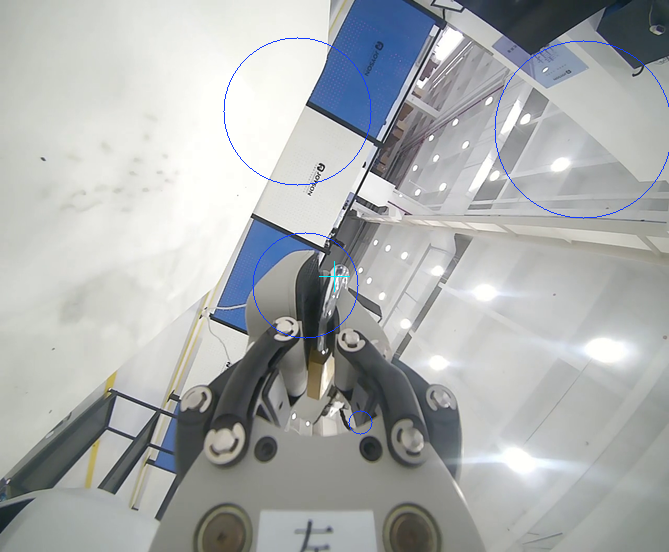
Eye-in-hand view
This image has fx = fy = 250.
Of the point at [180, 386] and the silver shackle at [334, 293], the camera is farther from the point at [180, 386].
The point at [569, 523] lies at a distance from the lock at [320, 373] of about 5.7 meters.
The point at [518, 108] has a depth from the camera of 4.7 meters.
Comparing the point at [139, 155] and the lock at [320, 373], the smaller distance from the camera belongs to the lock at [320, 373].
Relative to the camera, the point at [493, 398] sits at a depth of 4.2 meters.
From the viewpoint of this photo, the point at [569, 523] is 3.0 meters away.
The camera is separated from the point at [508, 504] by 3.6 meters.
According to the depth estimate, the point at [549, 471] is 3.3 meters from the camera.
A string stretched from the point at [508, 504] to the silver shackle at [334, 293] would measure 5.7 meters.
